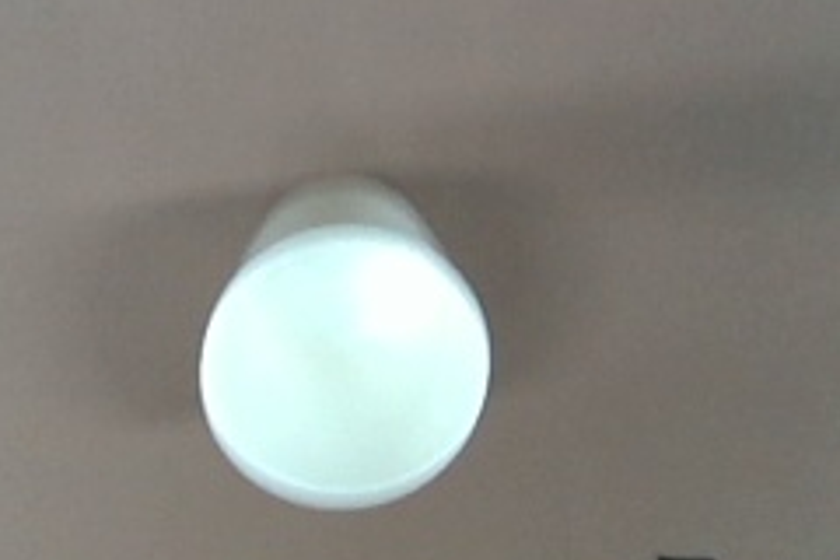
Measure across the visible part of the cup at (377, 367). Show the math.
Real size ~ 7.6 cm
Opposite edges: (228, 283), (475, 422)
Size in pixels = sqrt((475 - 228)**2 + (422 - 283)**2) = 283 px
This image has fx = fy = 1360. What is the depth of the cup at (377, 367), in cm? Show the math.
Distance from the camera = focal length * real size / size in pixels = 1360 * 7.6 / 283 = 36.5 cm
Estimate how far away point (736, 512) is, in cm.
46.9
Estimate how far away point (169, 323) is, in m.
0.444
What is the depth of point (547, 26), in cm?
42.5
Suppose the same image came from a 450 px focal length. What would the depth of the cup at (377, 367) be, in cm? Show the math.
Distance from the camera = focal length * real size / size in pixels = 450 * 7.6 / 283 = 12.1 cm
